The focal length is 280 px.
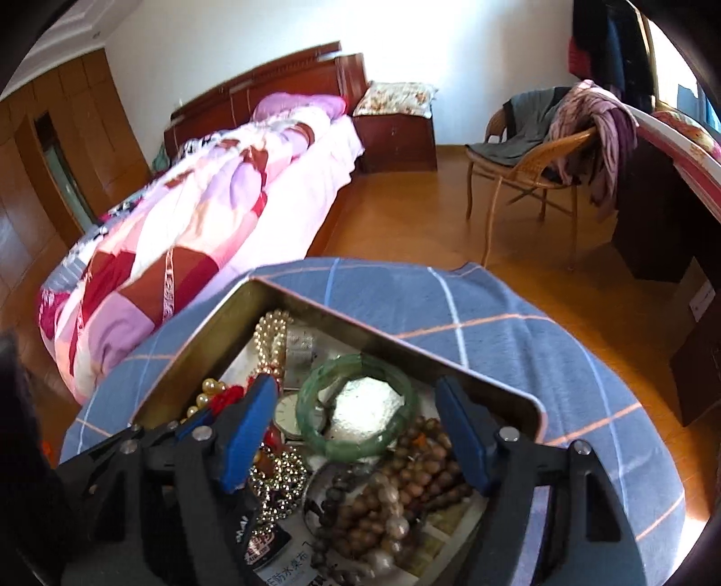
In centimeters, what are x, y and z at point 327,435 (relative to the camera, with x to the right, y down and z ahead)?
(-1.4, 7.1, 14.3)

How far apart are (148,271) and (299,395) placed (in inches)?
20.81

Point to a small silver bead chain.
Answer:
(280, 473)

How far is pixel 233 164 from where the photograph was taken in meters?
0.703

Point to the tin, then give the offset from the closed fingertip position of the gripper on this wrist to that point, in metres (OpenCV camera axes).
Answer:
[397,342], offset (0.020, -0.020, -0.002)

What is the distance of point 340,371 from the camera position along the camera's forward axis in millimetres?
163

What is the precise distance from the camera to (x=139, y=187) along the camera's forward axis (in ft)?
7.488

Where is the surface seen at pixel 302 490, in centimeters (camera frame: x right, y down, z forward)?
(-2.7, 9.8, 12.3)

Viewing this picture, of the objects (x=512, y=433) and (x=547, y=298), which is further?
(x=547, y=298)

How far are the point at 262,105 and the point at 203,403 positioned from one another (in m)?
2.027

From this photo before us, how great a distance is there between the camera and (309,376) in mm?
161

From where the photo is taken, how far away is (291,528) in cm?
11.4

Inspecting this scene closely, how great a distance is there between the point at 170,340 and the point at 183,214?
21.71 inches

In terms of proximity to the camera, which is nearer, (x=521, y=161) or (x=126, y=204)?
(x=521, y=161)

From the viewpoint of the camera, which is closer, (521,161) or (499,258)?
(521,161)

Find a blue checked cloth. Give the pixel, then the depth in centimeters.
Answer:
(517, 342), 15.3 centimeters

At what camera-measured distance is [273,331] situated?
0.634 feet

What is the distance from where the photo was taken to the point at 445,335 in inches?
6.60

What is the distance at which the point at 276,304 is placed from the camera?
0.654 ft

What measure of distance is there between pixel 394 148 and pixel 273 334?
1827 mm

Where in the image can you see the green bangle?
(355, 410)
